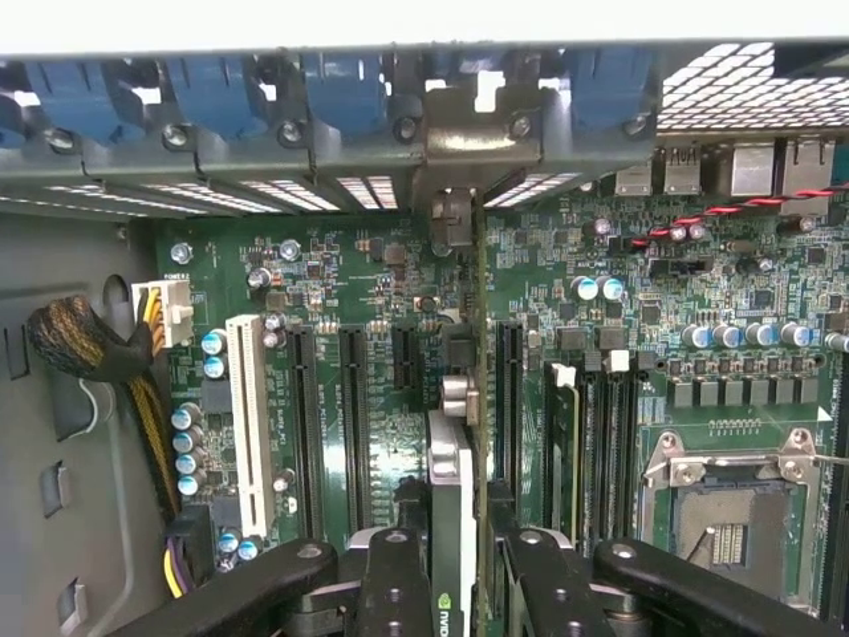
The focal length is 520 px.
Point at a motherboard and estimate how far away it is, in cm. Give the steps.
Position in the image: (661, 390)
Edge pixels: (168, 362), (836, 412)
Size in pixels = sqrt((836 - 168)**2 + (412 - 362)**2) = 670 px
Physical size ~ 27.8 cm
Depth = focal length * physical size / size in pixels = 520 * 27.8 / 670 = 21.6 cm
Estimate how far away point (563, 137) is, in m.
0.094
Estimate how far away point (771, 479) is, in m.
0.221
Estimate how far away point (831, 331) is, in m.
0.213
